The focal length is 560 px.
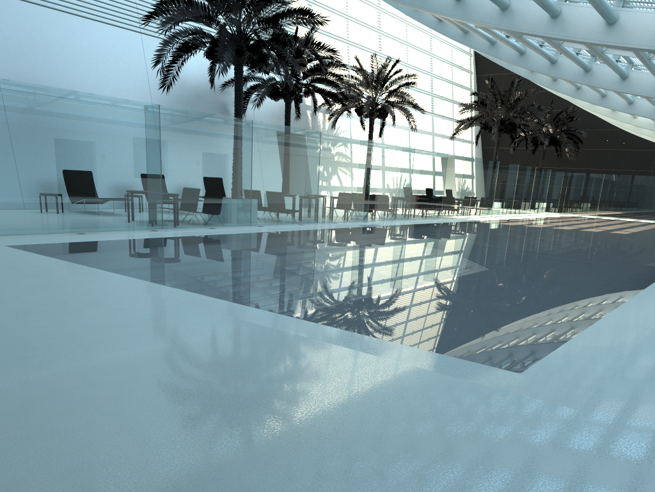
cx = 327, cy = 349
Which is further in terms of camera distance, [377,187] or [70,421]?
[377,187]

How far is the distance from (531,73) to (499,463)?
22544 mm

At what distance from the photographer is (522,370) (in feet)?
14.5

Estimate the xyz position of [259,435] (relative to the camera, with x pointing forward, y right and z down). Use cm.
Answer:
(295, -36, 45)

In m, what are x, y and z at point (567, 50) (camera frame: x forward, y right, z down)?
(12.94, 5.56, -6.94)

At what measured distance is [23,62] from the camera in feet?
52.2

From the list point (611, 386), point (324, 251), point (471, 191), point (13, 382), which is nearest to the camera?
point (13, 382)

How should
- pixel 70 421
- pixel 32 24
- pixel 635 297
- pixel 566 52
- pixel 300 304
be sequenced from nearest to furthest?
pixel 70 421 → pixel 300 304 → pixel 635 297 → pixel 566 52 → pixel 32 24

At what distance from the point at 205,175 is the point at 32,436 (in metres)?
11.7

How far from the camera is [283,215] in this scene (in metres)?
16.0

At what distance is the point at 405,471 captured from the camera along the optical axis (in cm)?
267

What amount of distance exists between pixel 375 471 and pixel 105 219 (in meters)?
10.8

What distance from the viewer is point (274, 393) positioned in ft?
11.6

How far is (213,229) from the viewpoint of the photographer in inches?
532

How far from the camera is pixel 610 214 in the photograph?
118 feet

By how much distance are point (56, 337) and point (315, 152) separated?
13433 mm

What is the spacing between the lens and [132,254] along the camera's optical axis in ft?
30.2

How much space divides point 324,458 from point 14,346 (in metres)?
2.74

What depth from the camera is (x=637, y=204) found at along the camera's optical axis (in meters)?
35.0

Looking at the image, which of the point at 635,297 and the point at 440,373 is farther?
the point at 635,297

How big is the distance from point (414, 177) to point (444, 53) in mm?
20493

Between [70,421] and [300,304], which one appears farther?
[300,304]

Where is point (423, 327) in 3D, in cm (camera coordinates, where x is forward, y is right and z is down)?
(559, 97, -23)
